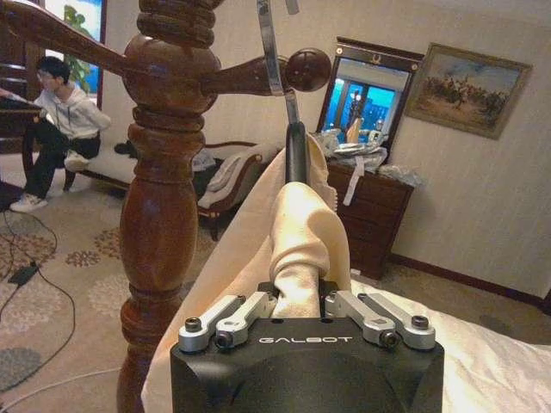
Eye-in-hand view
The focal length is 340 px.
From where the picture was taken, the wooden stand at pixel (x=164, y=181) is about 0.33 meters away.
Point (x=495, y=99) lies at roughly 2.89 meters from the camera.
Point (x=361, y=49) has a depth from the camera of 2.95 meters.
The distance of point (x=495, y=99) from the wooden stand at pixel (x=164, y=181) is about 3.36 meters.
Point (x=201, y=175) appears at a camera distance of 3.07 meters.
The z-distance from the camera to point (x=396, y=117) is 3.08 meters.
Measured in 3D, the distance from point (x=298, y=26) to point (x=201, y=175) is 1.62 meters.
